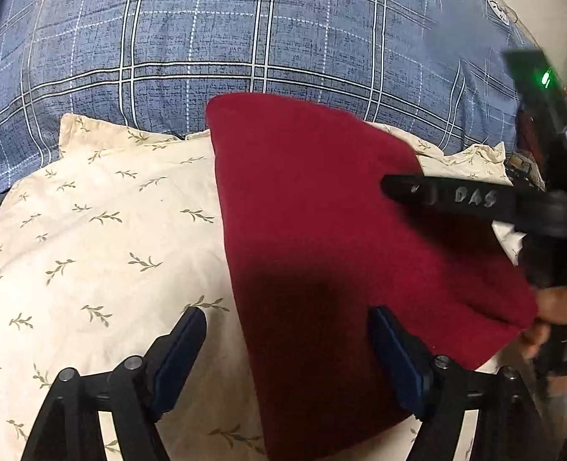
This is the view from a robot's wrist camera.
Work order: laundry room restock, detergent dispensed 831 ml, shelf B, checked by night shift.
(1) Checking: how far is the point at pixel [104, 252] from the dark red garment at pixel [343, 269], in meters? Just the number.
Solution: 0.151
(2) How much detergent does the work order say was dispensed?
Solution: 831 ml
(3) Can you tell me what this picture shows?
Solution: A dark red piece of cloth is held up by a black gripping device in front of a cream leaf-patterned fabric and a blue plaid one, with another black gripper's open jaws in the foreground.
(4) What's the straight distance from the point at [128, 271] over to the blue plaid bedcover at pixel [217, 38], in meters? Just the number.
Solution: 0.253
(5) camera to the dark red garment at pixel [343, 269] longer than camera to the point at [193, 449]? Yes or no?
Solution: yes
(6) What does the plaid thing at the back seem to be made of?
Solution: Woven fabric
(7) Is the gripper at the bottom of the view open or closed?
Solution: The gripper is open, with its two jaws spread apart.
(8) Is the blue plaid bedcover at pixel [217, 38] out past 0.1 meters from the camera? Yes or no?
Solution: yes
